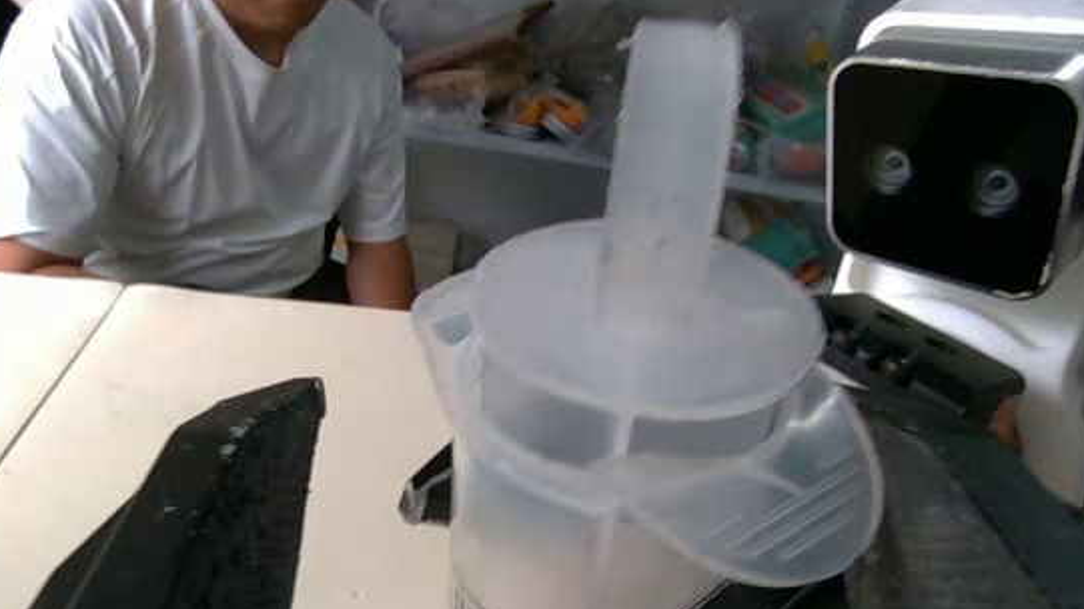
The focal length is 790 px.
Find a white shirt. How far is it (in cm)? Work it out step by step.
Pixel: (223, 125)
Opposite edges: (0, 62), (403, 183)
Apparent size = √((403 − 0)² + (183 − 62)²) = 421 px
True size ≈ 48.3 cm
Distance from the camera = focal length × true size ÷ apparent size = 790 × 48.3 ÷ 421 = 90.6 cm
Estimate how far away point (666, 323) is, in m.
0.08
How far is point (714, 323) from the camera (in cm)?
8.4
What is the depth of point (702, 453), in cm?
8.0
